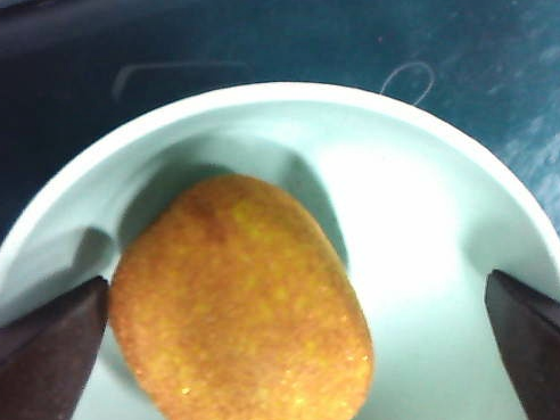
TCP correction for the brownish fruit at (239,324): 14 mm left; 0 mm down
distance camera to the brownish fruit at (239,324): 110 mm
